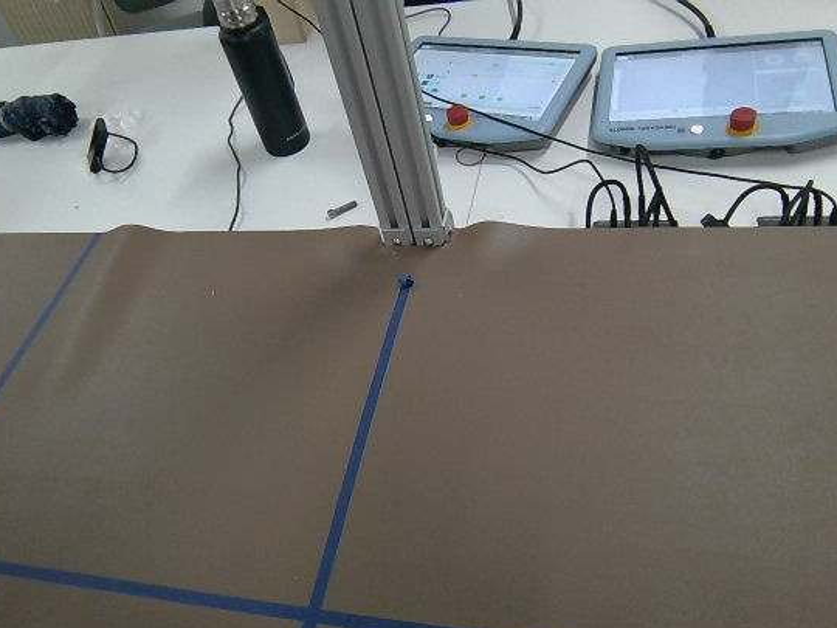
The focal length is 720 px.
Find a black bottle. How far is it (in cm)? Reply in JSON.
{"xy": [247, 34], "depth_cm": 92.4}
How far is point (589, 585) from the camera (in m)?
0.488
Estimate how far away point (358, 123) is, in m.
0.611
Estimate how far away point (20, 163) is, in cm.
118.9
